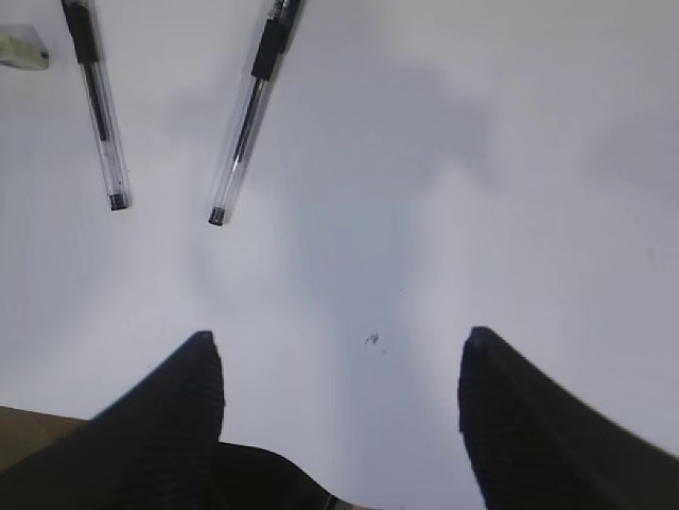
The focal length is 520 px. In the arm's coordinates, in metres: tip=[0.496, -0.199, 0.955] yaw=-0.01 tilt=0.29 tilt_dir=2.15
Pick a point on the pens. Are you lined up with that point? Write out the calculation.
Pens: at (92, 102)
Spot straight below the gripper: (380, 226)
Gap right in the picture: about -0.163 m
Gap up in the picture: about 0.066 m
Picture right, in the arm's axes = (cos(yaw), sin(yaw)) = (cos(-0.01), sin(-0.01)) = (1.000, -0.010)
Picture up, in the arm's axes = (-sin(yaw), cos(yaw)) = (0.010, 1.000)
Move = gap right * picture right + gap up * picture up = -0.163 * (1.000, -0.010) + 0.066 * (0.010, 1.000) = (-0.162, 0.068) m
Goal = tip + move = (0.496, -0.199) + (-0.162, 0.068) = (0.334, -0.131) m
Distance to move = sqrt((-0.162)^2 + 0.068^2) = 0.176 m
Lined up (within 0.02 m)? 0.176 >= 0.02, so no
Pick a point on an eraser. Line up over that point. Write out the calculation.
Eraser: at (21, 50)
Spot straight below the gripper: (380, 226)
Gap right in the picture: about -0.190 m
Gap up in the picture: about 0.093 m
Picture right, in the arm's axes = (cos(yaw), sin(yaw)) = (cos(-0.01), sin(-0.01)) = (1.000, -0.010)
Picture up, in the arm's axes = (-sin(yaw), cos(yaw)) = (0.010, 1.000)
Move = gap right * picture right + gap up * picture up = -0.190 * (1.000, -0.010) + 0.093 * (0.010, 1.000) = (-0.189, 0.095) m
Goal = tip + move = (0.496, -0.199) + (-0.189, 0.095) = (0.307, -0.104) m
Distance to move = sqrt((-0.189)^2 + 0.095^2) = 0.212 m
Already lined up (within 0.02 m)? 0.212 >= 0.02, so no
